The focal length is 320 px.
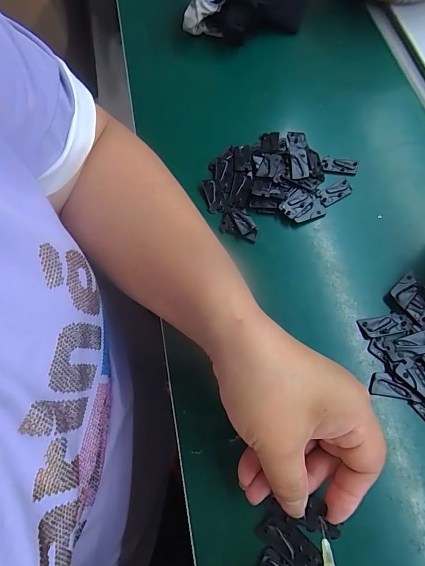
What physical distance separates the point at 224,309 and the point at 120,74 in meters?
0.829

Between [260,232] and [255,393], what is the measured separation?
16.0 cm

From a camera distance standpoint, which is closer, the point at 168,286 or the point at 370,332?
the point at 168,286

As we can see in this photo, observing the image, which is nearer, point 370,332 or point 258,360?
point 258,360

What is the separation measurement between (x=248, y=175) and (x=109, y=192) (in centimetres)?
13.5

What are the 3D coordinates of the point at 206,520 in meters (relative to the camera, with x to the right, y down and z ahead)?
(-0.004, 0.159, 0.216)

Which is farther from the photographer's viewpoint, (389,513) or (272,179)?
(272,179)

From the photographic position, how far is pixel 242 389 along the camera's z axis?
0.173 m

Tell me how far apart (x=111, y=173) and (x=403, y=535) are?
313 millimetres

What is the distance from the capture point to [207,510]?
0.715 feet

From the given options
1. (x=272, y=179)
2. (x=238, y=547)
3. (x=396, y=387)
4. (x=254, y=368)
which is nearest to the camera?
(x=254, y=368)

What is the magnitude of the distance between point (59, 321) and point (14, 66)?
14.1 cm

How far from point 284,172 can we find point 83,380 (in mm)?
241

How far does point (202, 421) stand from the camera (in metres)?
0.237

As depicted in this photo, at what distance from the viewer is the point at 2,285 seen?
15.4 centimetres

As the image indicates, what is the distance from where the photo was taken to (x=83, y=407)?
0.688ft

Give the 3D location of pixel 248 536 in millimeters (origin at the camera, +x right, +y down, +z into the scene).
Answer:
(24, 165, 211)

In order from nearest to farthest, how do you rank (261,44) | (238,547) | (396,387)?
(238,547) → (396,387) → (261,44)

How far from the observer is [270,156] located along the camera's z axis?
1.004 ft

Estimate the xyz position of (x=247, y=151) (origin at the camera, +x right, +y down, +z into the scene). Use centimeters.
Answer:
(3.5, -13.0, 31.9)

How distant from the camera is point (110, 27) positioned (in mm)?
721

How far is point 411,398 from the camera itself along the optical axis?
234 millimetres

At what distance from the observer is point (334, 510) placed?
0.628 feet
